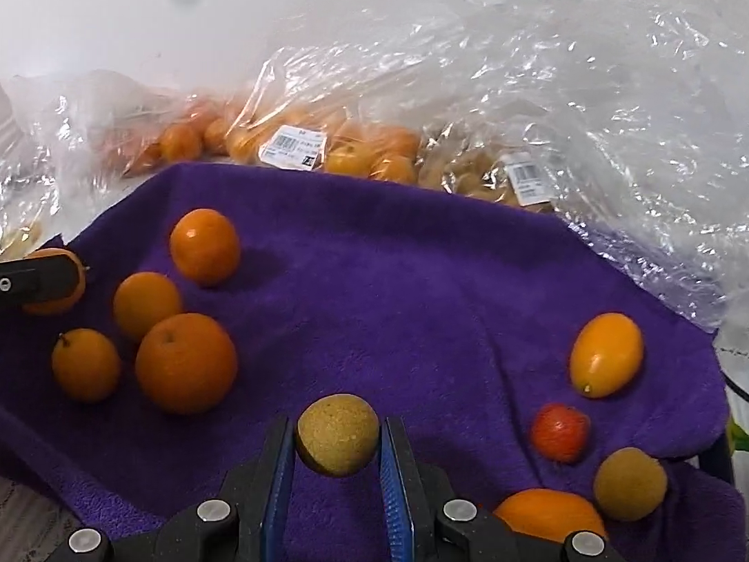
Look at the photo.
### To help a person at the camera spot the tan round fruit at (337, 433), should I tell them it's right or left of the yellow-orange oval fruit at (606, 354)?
left

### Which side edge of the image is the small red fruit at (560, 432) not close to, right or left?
left

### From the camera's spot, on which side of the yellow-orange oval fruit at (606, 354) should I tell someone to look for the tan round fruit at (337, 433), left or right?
left

